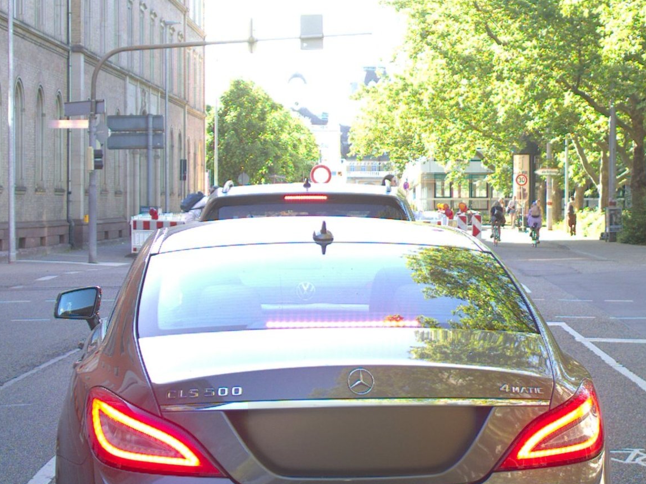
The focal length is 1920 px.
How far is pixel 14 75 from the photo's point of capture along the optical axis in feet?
154

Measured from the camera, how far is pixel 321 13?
48.0 m

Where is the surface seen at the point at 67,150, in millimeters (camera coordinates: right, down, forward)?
(-7159, -2557, 54075)

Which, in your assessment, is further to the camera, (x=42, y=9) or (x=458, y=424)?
(x=42, y=9)

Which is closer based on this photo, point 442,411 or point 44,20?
point 442,411

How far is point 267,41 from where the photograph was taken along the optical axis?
157ft

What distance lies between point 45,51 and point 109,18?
954cm

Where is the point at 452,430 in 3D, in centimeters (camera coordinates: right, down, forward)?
(38, 55, 565)

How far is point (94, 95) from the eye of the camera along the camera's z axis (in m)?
56.9

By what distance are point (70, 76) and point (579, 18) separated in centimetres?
1944

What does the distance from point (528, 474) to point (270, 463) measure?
80 cm

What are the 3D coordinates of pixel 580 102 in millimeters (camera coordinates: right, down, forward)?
(9440, -5071, 69899)

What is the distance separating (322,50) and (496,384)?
4227 cm

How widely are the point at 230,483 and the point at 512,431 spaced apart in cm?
86

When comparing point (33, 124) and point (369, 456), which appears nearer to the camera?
point (369, 456)

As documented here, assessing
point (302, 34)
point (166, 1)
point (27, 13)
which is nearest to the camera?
point (27, 13)

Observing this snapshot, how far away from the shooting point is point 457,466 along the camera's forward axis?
18.7ft

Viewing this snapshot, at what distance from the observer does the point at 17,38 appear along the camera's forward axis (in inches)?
1845

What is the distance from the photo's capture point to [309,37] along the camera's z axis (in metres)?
47.9

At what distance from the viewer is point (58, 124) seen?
53.1 meters

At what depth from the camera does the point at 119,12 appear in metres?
61.3

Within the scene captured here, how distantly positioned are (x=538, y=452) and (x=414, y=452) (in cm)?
39

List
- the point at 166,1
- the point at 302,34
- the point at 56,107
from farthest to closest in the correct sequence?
the point at 166,1
the point at 56,107
the point at 302,34
